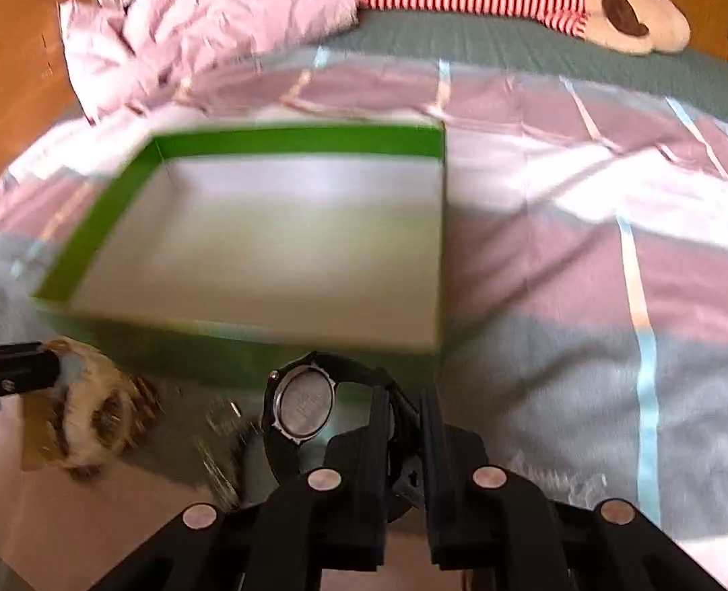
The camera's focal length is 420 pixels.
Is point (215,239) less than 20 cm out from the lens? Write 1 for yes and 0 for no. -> 0
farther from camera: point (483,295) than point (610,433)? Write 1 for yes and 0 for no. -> 1
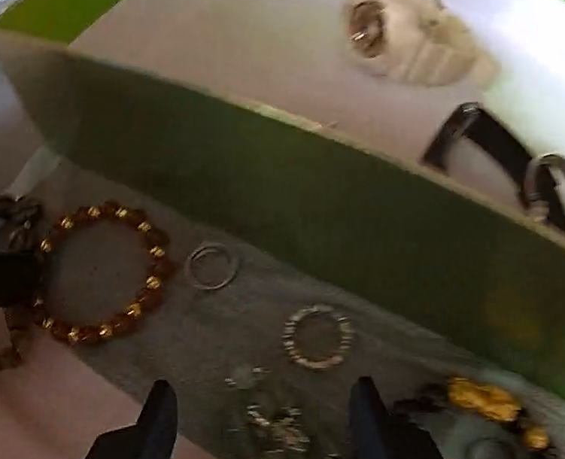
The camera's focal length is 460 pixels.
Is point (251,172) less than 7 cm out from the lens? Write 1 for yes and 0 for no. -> 0
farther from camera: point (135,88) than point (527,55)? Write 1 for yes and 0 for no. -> 0
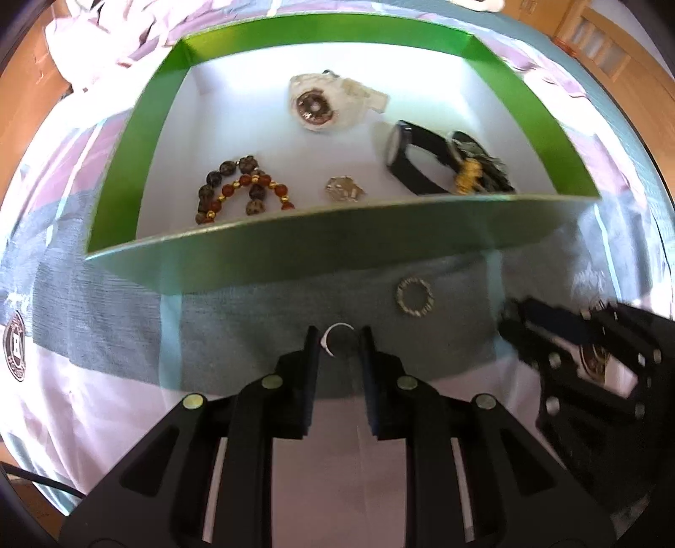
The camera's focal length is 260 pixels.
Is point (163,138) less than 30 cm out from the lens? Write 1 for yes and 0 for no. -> 1
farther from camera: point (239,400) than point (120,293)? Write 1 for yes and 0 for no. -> 0
